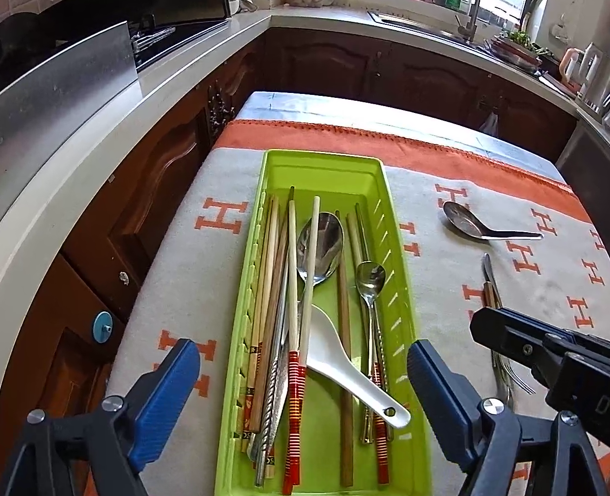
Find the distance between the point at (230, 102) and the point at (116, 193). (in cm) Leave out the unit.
39.6

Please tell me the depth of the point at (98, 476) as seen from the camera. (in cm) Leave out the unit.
4.0

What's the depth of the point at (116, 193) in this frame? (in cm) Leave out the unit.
27.7

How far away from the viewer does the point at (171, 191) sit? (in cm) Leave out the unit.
41.3

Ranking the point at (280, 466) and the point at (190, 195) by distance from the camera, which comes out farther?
point at (190, 195)

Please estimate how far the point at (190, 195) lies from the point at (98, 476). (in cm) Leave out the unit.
29.6

